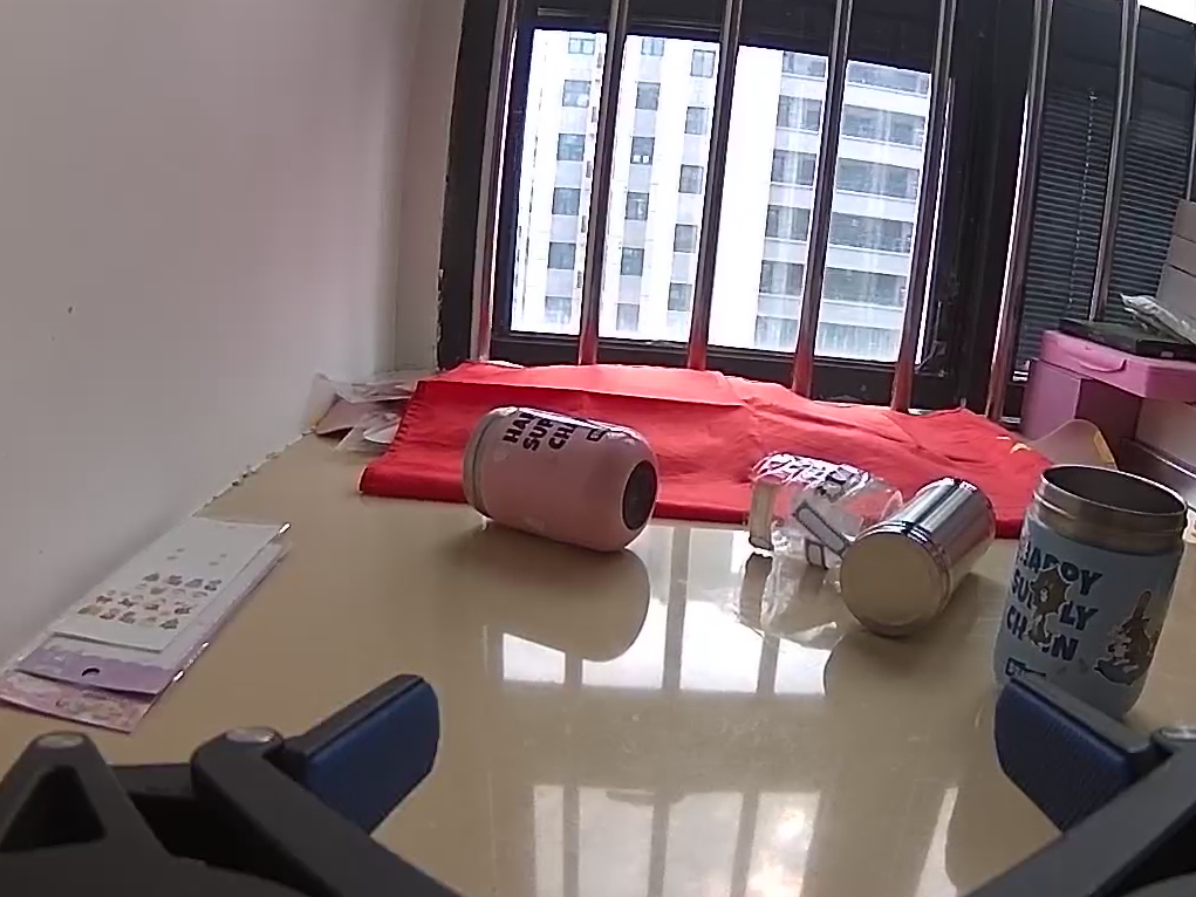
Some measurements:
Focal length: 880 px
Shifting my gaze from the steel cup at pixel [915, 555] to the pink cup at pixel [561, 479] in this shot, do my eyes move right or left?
left

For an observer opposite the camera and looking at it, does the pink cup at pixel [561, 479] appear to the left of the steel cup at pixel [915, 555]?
no

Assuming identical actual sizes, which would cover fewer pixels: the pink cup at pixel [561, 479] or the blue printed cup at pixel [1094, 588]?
the pink cup

